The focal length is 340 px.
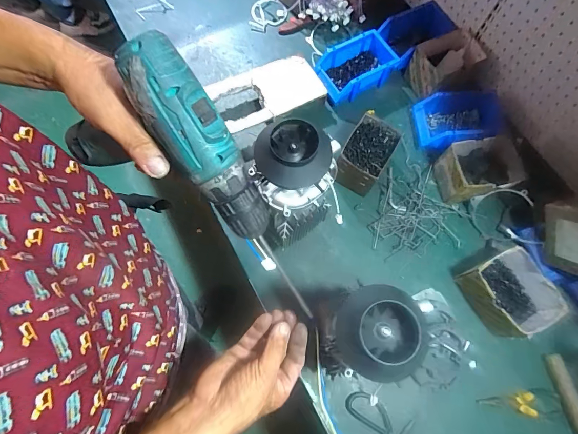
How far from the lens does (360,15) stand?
0.95 metres

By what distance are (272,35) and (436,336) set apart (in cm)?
85.9

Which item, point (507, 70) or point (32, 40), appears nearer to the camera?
point (32, 40)

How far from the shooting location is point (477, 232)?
77.0 centimetres

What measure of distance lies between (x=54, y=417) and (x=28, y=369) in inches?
1.45

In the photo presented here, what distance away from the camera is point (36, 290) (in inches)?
8.47

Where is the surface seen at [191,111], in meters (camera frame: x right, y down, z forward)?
(-0.075, -0.082, 0.266)

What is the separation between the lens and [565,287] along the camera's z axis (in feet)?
2.34

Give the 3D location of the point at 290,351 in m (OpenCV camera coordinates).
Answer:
(0.002, 0.163, 0.414)

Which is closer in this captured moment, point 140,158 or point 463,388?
point 140,158

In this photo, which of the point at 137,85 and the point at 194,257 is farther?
the point at 194,257

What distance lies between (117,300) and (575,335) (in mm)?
857

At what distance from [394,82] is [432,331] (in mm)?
617

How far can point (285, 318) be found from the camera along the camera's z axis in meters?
0.41

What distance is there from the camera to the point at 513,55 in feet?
2.57

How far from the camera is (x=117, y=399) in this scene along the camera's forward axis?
332 mm

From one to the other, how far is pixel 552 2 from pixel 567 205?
0.40m

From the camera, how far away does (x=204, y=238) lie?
1489 millimetres

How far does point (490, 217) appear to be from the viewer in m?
0.77

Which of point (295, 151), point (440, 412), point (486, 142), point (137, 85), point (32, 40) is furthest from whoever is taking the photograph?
point (486, 142)

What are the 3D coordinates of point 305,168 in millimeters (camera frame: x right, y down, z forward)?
(21, -64, 451)

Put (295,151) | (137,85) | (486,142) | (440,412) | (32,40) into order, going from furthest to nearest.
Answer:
(486,142) → (440,412) → (295,151) → (32,40) → (137,85)

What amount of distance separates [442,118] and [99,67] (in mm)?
809
